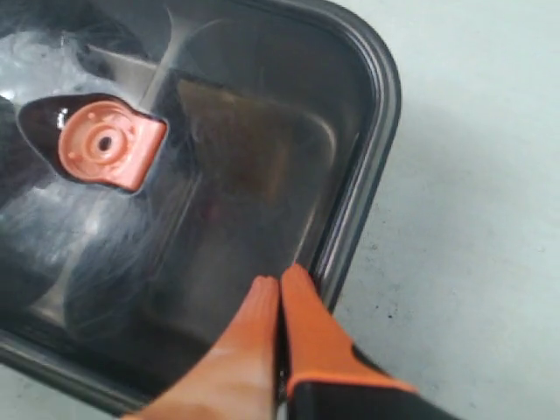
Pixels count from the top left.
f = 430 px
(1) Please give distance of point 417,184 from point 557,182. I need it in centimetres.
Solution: 6.1 cm.
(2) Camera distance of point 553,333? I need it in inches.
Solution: 7.1 in.
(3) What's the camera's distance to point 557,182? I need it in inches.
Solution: 7.7 in.
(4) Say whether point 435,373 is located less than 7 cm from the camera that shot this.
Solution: No.
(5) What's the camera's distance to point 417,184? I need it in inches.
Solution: 7.9 in.
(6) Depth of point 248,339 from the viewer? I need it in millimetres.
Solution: 84 mm.
